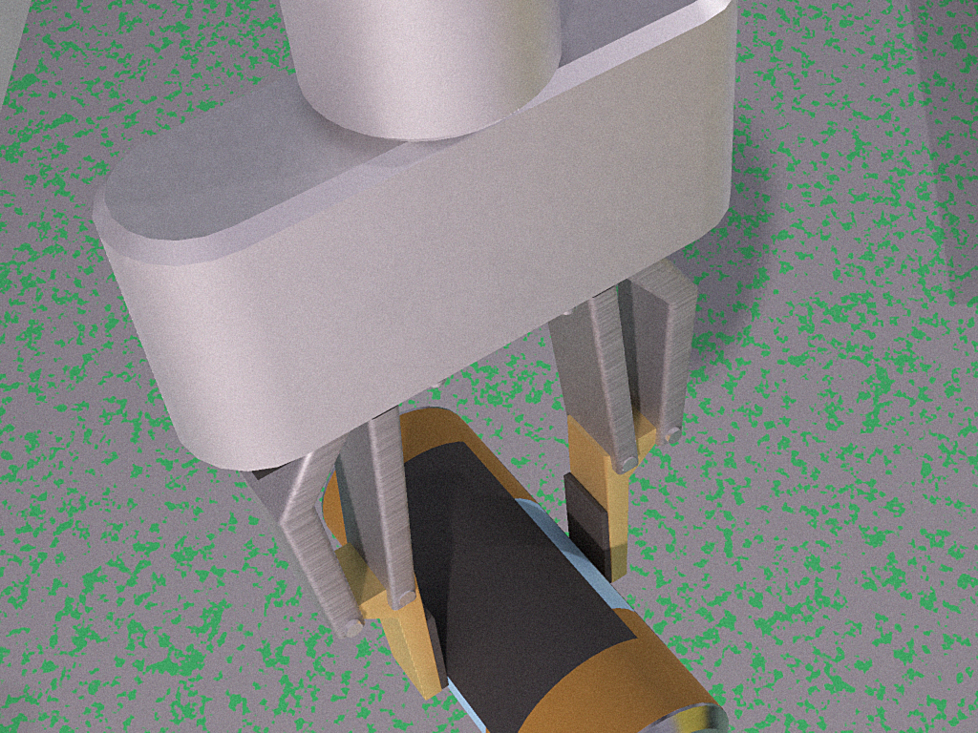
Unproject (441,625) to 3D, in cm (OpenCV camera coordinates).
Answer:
(-1.3, 7.0, 39.6)

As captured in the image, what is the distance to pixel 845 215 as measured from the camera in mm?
632

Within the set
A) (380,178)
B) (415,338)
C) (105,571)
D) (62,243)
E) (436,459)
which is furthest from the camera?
(62,243)

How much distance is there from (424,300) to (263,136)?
0.147ft

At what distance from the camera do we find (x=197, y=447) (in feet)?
0.954

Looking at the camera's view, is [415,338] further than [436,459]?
No

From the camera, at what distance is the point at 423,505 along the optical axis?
0.411 meters

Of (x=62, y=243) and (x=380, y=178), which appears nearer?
(x=380, y=178)

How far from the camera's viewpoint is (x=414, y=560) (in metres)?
0.406

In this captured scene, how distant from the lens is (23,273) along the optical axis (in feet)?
2.024

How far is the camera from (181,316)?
25.9 cm

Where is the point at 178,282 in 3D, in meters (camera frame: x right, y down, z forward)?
(-0.054, -0.015, 0.252)

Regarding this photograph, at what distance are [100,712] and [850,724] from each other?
274 mm

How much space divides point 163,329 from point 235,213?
0.089ft

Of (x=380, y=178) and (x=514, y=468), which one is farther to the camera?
(x=514, y=468)

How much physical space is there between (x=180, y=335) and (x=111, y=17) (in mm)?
459

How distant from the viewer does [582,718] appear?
0.363m

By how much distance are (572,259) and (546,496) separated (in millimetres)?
280

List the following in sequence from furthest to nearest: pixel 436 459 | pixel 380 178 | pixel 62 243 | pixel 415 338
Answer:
pixel 62 243 > pixel 436 459 > pixel 415 338 > pixel 380 178

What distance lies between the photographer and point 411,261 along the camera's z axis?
0.906 feet

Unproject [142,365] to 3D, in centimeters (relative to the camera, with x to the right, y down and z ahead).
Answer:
(-14.1, -0.1, 59.8)

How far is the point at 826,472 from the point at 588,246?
0.997ft

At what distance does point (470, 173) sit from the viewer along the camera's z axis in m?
0.271
